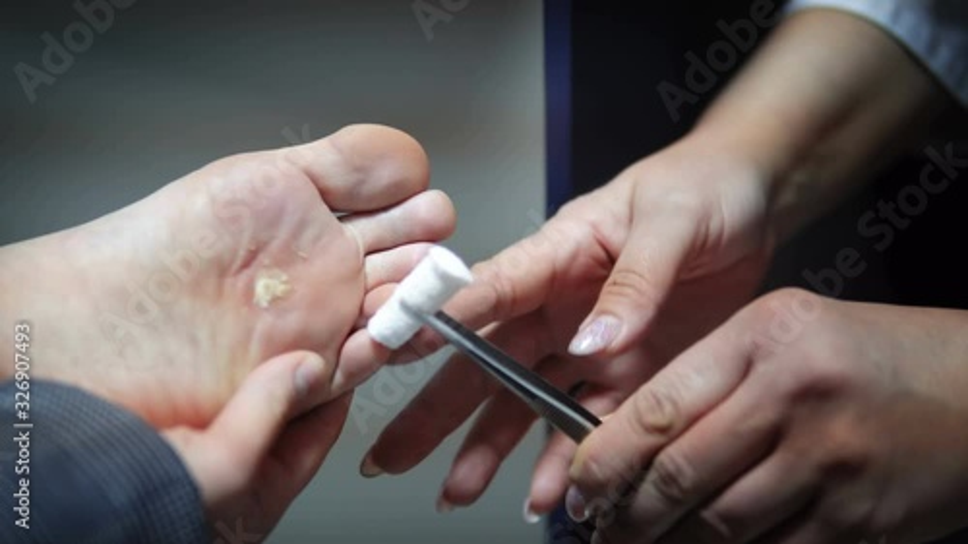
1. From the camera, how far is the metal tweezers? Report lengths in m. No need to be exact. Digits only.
0.42
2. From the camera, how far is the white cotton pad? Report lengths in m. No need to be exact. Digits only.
0.43
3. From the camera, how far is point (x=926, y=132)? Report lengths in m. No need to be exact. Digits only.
0.56
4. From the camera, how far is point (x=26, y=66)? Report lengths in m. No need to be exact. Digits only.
0.48
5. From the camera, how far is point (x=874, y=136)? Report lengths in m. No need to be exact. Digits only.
0.57
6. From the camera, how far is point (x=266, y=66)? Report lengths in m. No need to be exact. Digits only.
0.50
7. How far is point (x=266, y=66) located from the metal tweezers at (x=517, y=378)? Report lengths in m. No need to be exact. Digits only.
0.17
